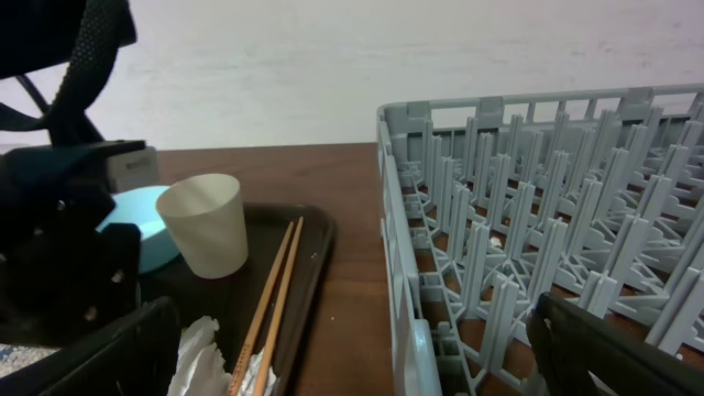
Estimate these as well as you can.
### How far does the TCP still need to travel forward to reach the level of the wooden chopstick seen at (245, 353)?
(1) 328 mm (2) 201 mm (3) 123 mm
3

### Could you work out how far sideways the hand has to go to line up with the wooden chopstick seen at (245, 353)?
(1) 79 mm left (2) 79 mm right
1

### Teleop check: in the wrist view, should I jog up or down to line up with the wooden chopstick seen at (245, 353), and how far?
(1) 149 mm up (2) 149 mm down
2

